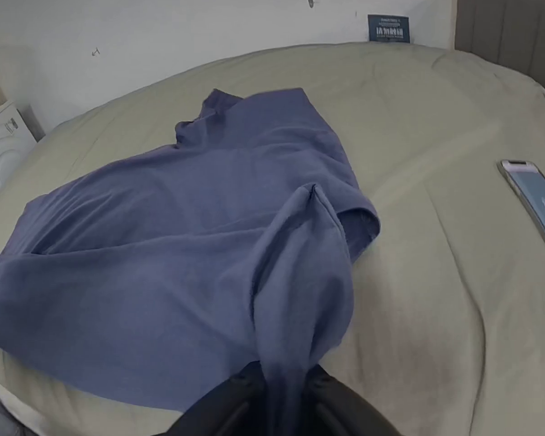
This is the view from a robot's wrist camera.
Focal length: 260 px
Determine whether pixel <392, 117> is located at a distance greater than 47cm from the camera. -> no
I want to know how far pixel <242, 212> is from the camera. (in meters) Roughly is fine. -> About 0.23m.
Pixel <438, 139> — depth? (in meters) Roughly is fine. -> It's about 0.27m away.
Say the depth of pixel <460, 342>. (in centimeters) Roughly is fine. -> The camera is 12cm from pixel <460, 342>.
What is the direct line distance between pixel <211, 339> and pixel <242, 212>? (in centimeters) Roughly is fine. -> The distance is about 11cm.
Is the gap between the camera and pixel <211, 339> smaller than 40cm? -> yes
